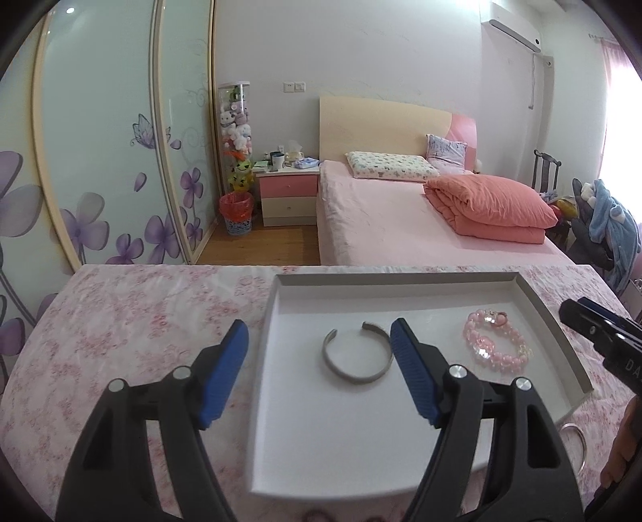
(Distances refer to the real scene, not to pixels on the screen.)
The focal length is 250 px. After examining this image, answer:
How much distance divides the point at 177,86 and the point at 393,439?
1778 millimetres

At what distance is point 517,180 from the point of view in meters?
2.101

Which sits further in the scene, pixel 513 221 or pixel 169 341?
pixel 513 221

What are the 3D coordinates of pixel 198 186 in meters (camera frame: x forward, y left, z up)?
(1.567, 0.881, 0.545)

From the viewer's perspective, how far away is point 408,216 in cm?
116.2

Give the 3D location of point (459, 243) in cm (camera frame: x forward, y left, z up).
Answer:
(98.1, -62.7, 8.1)

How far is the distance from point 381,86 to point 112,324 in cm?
222.6

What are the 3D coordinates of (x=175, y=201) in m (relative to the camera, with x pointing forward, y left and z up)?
(1.249, 0.852, 0.356)

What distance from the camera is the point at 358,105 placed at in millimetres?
1678

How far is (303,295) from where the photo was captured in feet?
0.855

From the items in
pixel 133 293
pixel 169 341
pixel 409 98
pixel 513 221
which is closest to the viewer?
pixel 169 341

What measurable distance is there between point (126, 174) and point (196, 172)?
0.760m

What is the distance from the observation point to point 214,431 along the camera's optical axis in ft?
0.482

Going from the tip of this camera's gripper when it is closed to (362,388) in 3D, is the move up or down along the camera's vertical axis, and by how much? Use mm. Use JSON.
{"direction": "down", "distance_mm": 71}

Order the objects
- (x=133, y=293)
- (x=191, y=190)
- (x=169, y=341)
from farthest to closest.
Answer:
(x=191, y=190)
(x=133, y=293)
(x=169, y=341)

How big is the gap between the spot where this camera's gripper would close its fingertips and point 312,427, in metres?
0.095

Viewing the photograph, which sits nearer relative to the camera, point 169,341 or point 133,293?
point 169,341

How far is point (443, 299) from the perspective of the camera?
0.865 ft

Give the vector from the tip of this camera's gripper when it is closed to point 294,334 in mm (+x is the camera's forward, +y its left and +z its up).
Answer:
(100, 25, -35)

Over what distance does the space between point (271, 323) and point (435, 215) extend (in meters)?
1.212

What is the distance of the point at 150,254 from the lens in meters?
1.061

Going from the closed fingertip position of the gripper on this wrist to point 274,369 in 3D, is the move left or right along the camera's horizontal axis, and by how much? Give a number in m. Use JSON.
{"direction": "left", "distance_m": 0.040}

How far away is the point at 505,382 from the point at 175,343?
0.337 metres

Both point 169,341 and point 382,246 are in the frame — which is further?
point 382,246

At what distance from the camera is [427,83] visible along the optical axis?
5.196ft

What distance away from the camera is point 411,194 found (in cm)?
140.8

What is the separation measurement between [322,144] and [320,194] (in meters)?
0.549
